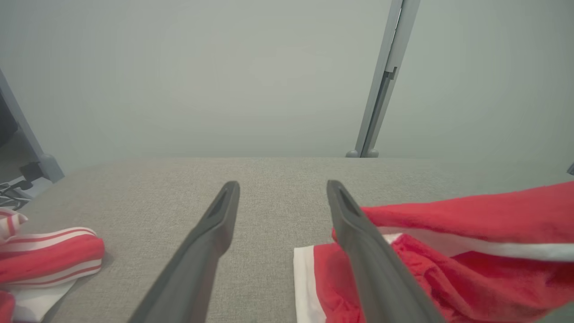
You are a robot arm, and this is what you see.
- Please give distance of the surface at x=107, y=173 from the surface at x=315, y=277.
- approx. 14.8 in
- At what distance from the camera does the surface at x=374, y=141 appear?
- approx. 29.5 in
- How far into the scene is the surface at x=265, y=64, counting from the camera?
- approx. 22.6 in
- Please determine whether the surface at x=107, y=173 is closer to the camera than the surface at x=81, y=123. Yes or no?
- yes
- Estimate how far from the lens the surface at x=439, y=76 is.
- approx. 25.1 in
